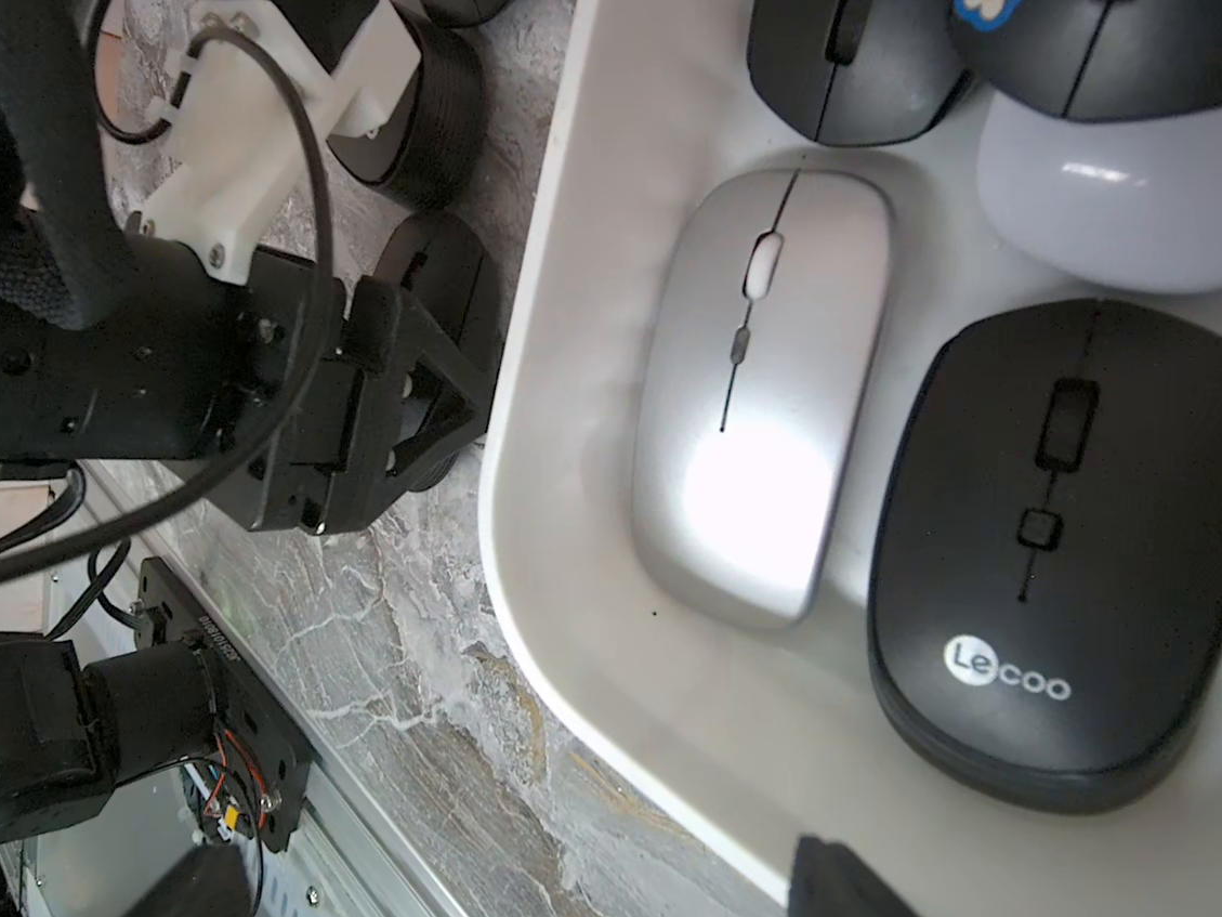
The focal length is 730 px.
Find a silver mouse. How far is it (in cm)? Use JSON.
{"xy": [777, 279], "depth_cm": 17.1}
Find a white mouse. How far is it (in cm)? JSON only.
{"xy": [1182, 202], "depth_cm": 13.0}
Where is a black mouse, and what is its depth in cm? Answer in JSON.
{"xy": [1066, 533], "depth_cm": 13.4}
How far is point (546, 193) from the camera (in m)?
0.166
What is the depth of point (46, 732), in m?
0.334
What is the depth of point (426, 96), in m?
0.242
